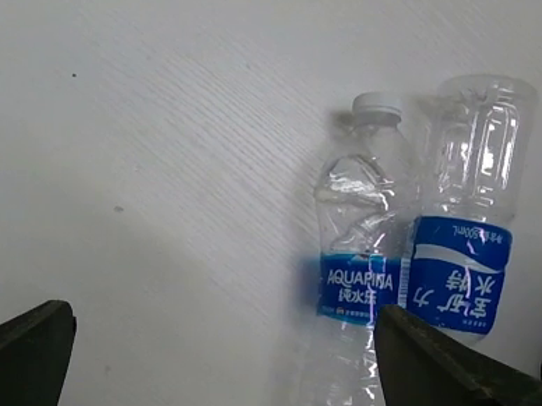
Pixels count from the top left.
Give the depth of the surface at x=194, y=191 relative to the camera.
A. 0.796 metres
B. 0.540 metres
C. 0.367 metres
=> C
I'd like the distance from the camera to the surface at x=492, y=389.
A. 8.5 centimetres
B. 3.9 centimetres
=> A
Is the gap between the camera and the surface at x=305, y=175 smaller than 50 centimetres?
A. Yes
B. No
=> A
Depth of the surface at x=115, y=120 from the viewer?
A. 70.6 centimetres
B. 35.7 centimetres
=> B
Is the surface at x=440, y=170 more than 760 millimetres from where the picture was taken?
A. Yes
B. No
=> B
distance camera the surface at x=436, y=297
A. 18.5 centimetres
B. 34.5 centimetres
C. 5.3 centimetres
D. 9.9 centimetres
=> B
